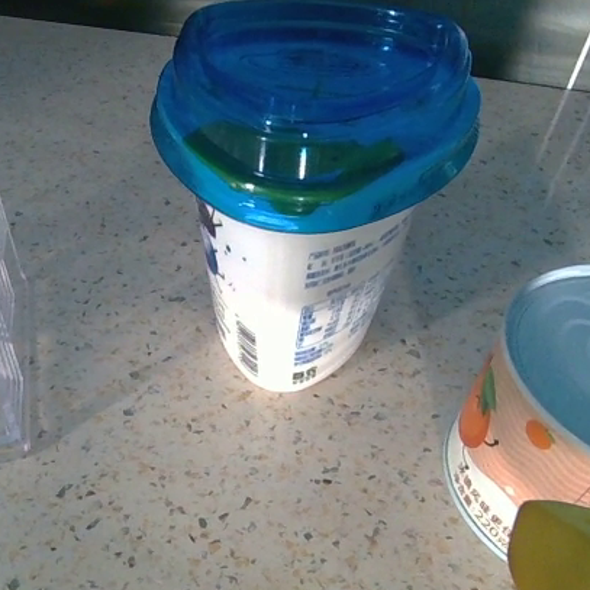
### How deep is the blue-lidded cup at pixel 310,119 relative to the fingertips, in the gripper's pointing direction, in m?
approx. 0.075 m

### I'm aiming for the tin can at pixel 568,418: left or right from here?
right

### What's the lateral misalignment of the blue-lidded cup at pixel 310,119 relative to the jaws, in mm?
20 mm to the right

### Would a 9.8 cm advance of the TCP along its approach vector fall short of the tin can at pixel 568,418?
no

